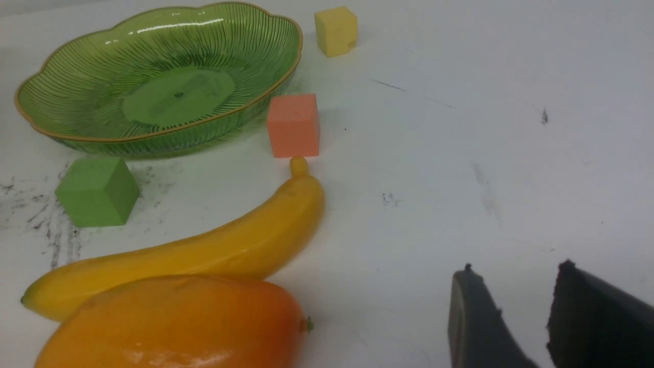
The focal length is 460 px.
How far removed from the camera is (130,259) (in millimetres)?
258

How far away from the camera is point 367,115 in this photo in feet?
1.314

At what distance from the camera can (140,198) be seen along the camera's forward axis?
1.119ft

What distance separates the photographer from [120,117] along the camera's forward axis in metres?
0.421

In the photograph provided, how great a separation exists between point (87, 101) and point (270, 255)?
292 millimetres

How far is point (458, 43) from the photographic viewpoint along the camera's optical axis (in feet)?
1.606

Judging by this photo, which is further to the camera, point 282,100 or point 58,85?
point 58,85

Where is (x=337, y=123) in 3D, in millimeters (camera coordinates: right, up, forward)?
(1, 58, 394)

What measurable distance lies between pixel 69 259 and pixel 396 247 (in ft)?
0.696

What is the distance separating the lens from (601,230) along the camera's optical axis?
29.0 centimetres

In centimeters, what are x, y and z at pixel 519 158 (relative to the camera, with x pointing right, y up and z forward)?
(13.6, 2.5, 34.6)

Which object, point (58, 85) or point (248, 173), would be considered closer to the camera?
point (248, 173)

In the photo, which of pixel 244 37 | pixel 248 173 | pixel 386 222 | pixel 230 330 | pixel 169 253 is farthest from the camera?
pixel 244 37

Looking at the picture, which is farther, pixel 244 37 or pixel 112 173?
pixel 244 37

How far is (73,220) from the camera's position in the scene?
32.0cm

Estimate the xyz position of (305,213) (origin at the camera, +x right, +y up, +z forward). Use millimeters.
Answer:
(-19, -13, 277)

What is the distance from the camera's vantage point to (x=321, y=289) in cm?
27.2

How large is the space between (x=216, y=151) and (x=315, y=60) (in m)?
0.165

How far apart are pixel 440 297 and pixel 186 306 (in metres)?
0.138

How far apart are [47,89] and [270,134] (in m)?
0.226

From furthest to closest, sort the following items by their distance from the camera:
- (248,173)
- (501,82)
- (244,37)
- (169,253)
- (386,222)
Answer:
1. (244,37)
2. (501,82)
3. (248,173)
4. (386,222)
5. (169,253)

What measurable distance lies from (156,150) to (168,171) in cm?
2.1

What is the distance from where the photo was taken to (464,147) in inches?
14.14
